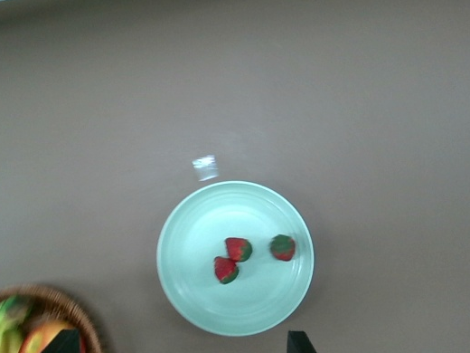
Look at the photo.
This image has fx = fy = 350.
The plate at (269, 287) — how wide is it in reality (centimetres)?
19.7

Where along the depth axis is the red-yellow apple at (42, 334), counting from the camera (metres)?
0.428

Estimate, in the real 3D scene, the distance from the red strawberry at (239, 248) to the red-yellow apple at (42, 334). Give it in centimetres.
26.4

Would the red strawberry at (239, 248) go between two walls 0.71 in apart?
no

